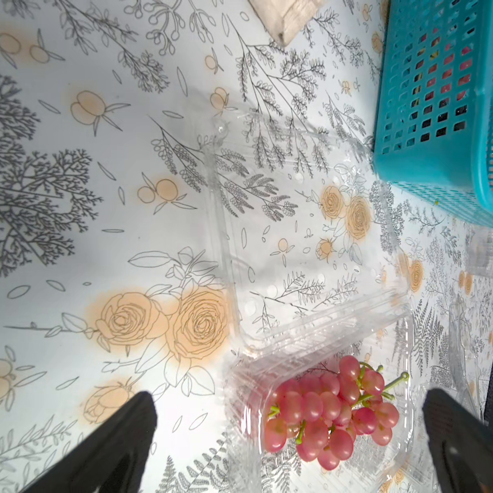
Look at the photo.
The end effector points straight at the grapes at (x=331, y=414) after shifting 3.4 centimeters to the right and 11.4 centimeters down.
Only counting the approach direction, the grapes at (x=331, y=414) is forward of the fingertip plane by 7.1 centimeters.
